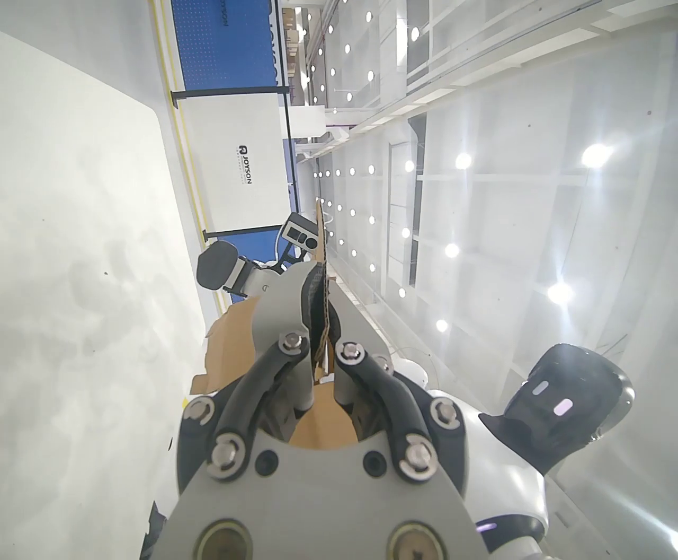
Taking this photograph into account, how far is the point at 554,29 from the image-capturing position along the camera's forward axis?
100.14 inches

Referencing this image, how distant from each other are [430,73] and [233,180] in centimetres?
410.3

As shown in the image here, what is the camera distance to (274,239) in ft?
9.836

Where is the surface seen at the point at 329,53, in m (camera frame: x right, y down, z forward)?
(0.141, -6.060, 6.367)

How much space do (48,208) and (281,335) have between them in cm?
32.6

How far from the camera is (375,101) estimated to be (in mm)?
5552

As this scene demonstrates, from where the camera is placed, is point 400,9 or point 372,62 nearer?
point 400,9

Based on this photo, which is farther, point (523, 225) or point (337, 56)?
point (337, 56)

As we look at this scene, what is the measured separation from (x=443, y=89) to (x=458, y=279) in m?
3.287

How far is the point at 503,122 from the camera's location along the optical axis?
12.062 feet

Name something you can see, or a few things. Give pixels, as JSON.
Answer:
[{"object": "cardboard sheet", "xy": [321, 237]}]

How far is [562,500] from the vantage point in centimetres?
355.4

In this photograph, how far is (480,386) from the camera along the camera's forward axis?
4630mm

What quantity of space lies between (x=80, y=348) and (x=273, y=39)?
10.705ft

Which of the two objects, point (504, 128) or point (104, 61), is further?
point (504, 128)

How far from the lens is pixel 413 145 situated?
5279 millimetres

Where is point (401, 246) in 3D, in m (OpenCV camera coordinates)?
(1.885, -0.905, 6.126)

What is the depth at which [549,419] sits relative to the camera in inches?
17.95
